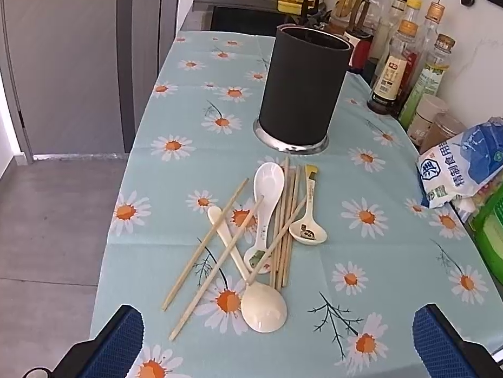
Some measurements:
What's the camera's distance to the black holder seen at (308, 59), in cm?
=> Maybe 39.0 centimeters.
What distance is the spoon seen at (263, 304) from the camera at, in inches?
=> Roughly 11.5 inches.
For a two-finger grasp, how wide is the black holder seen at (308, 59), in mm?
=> I'd estimate 102 millimeters.
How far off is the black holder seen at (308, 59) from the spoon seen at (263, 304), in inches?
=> It's about 11.7 inches.
